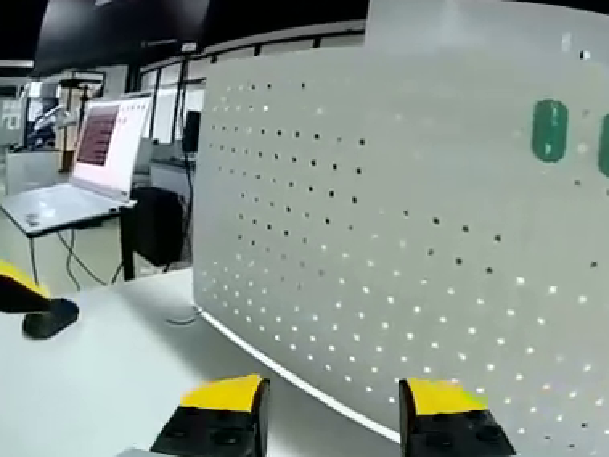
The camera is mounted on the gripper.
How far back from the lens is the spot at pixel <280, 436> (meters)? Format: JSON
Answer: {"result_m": 0.294}
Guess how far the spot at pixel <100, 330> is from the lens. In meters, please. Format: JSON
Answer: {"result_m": 0.409}
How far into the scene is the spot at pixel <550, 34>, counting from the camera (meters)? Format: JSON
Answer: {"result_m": 1.800}
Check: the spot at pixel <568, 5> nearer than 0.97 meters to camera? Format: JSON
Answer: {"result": false}
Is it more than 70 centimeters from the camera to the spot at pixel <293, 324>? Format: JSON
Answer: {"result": false}
